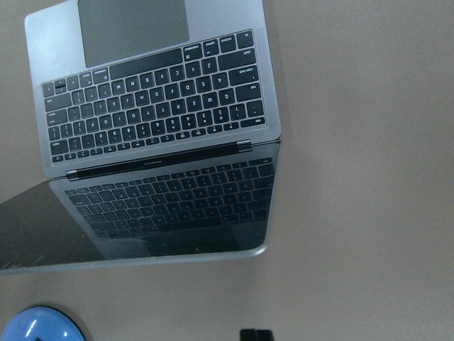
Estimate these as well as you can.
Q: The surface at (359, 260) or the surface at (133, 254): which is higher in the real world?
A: surface at (133, 254)
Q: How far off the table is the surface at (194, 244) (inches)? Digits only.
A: 7.6
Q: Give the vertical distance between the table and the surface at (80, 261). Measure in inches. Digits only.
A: 8.0
